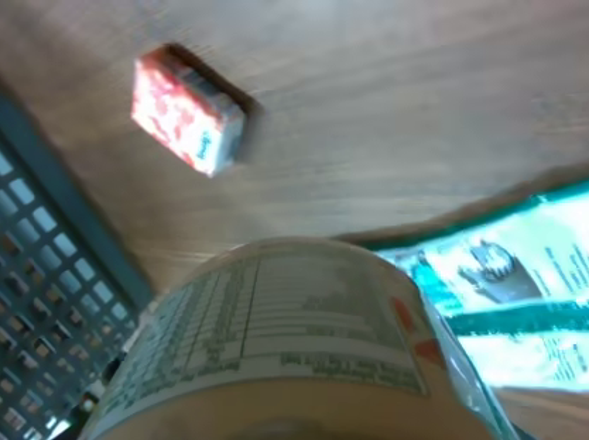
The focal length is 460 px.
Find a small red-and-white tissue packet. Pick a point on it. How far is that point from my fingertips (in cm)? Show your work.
Where the fingertips would meet: pixel (299, 420), depth ≈ 9.5 cm
Small red-and-white tissue packet: pixel (187, 113), depth ≈ 28.8 cm
Forward = object depth − fingertip depth = 28.8 − 9.5 = 19.3 cm
Right of the fingertips ≈ -7.1 cm
Down from the fingertips ≈ -12.3 cm
Distance = √(forward² + right² + down²) = √(19.3² + (-7.1)² + (-12.3)²) = 24.0 cm
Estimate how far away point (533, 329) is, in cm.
25.8
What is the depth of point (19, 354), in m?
0.47
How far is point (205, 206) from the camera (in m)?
0.39
